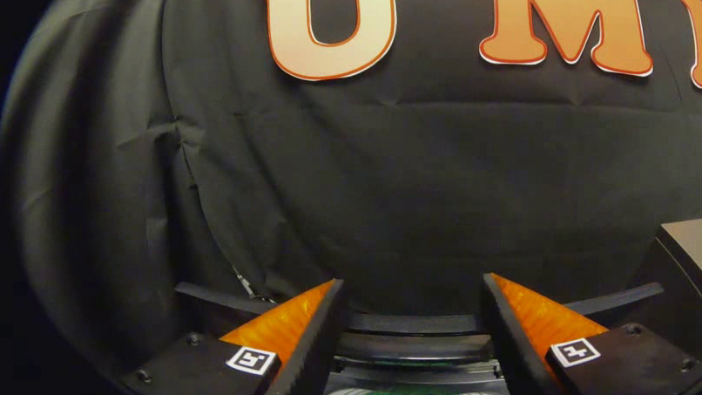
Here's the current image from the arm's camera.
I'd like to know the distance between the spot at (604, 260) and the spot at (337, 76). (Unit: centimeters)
around 79.6 cm
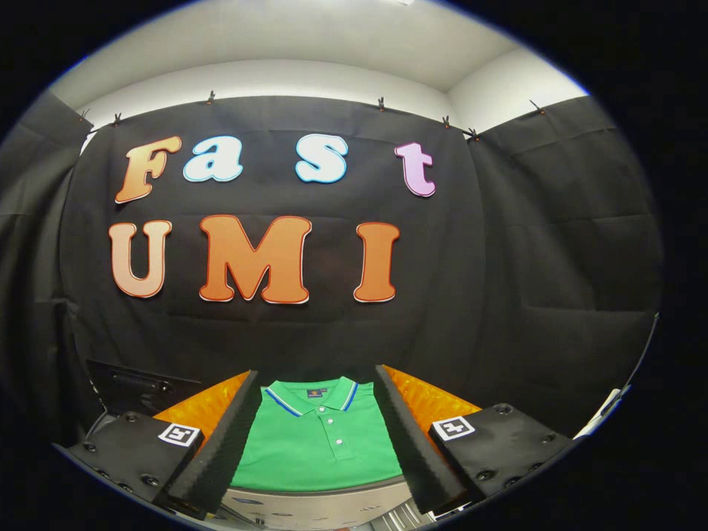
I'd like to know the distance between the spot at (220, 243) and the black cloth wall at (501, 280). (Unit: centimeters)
around 115.5 cm
